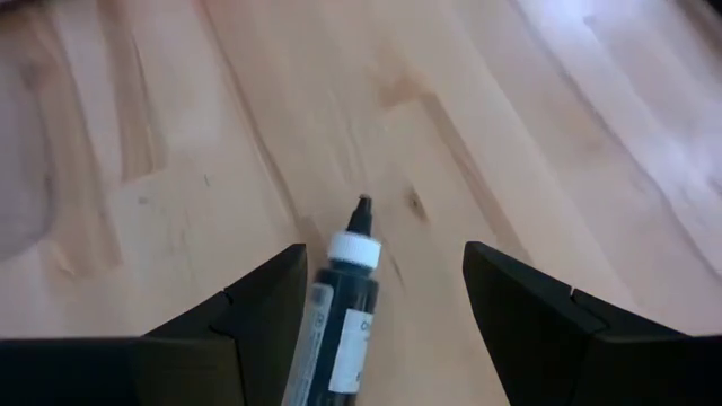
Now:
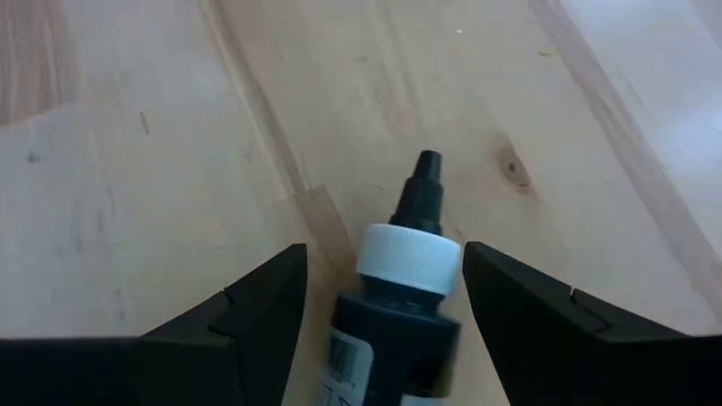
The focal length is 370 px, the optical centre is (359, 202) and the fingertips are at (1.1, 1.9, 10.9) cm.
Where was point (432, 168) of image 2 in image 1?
[366, 207]
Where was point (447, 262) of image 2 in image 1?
[375, 252]
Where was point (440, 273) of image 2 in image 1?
[371, 258]
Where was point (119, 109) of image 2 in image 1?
[191, 172]
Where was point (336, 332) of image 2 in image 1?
[317, 285]
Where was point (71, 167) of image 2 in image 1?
[165, 206]
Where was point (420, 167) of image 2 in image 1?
[360, 204]
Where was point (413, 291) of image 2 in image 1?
[357, 266]
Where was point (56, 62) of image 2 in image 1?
[154, 145]
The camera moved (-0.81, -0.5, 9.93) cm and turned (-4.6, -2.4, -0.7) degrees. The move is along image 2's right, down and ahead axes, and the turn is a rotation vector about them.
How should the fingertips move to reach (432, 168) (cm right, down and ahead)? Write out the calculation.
Match in image 1: (366, 207)
Lens distortion: small
Corrected for the turn = (366, 207) rotated by (4.6, 2.4, 0.7) degrees = (382, 177)
Shift in x = 382 - 432 = -50 px
Pixels from centre = 382 - 359 = 23 px
Depth = (focal length * move right - pixels from centre * move ahead) / shift = (370 * (-0.81) - 23 * 9.93) / (-50) = (-299.7 - 228.39) / (-50) = -528.09 / (-50) = 10.6 cm
Right of the camera = (x - centre x) * depth / focal length = (432 - 359) * 10.6 / 370 = 2.1 cm
Down from the camera = (y - centre y) * depth / focal length = (168 - 202) * 10.6 / 370 = -1.0 cm
Offset = (right, down, depth) - fingertips = (2.1, -1.0, 10.6) - (1.1, 1.9, 10.9) = (1.0, -2.9, -0.3) cm
Is that point where the fingertips would close? no
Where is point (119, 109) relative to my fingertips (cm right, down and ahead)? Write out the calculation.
Match in image 1: (191, 172)
Lens distortion: small
Corrected for the turn = (191, 172) rotated by (4.6, 2.4, 0.7) degrees = (208, 141)
Shift in x = 208 - 119 = 89 px
Pixels from centre = 208 - 359 = -151 px
Depth = (focal length * move right - pixels from centre * move ahead) / shift = (370 * (-0.81) - (-151) * 9.93) / 89 = (-299.7 - (-1499.43)) / 89 = 1199.73 / 89 = 13.5 cm
Right of the camera = (x - centre x) * depth / focal length = (119 - 359) * 13.5 / 370 = -8.8 cm
Down from the camera = (y - centre y) * depth / focal length = (109 - 202) * 13.5 / 370 = -3.4 cm
Offset = (right, down, depth) - fingertips = (-8.8, -3.4, 13.5) - (1.1, 1.9, 10.9) = (-9.9, -5.3, 2.6) cm
Is that point where the fingertips would close? no
